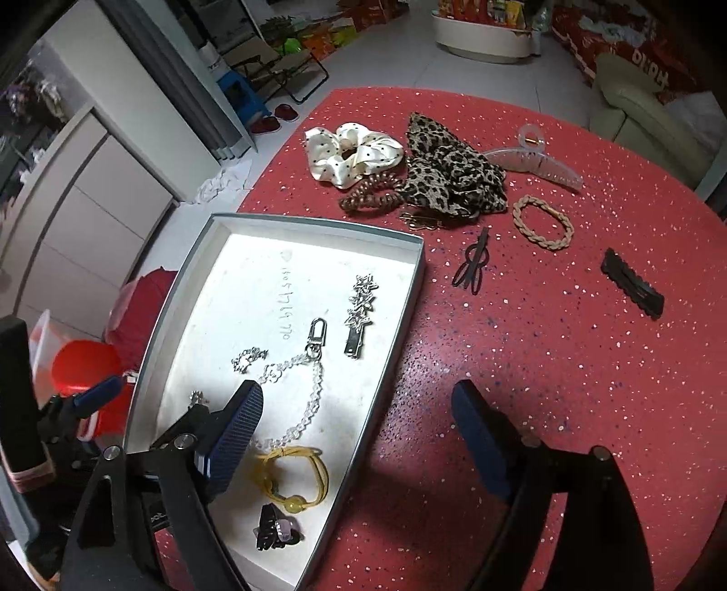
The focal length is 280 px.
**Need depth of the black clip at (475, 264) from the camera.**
0.196 m.

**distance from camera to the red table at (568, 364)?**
0.155 m.

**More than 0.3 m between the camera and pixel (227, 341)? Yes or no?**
No.

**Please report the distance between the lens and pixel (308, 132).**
0.218 m.

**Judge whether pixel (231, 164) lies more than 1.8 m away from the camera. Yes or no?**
No.

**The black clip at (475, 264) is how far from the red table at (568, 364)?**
0.105 m.

